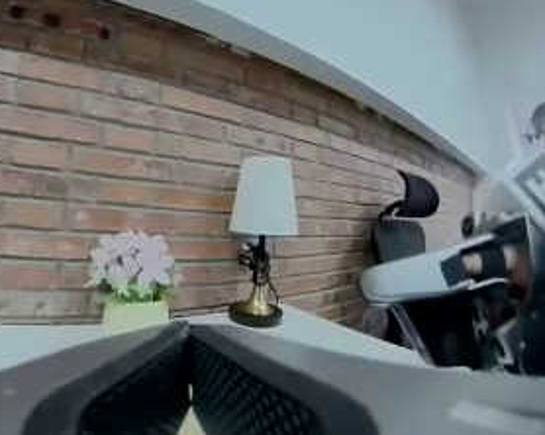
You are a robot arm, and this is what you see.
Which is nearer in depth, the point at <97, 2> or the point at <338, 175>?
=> The point at <97, 2>
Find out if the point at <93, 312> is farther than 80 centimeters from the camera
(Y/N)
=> N
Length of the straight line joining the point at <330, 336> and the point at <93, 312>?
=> 50.8 centimeters
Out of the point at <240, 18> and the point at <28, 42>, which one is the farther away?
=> The point at <240, 18>
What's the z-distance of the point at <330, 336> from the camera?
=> 66.6 centimeters
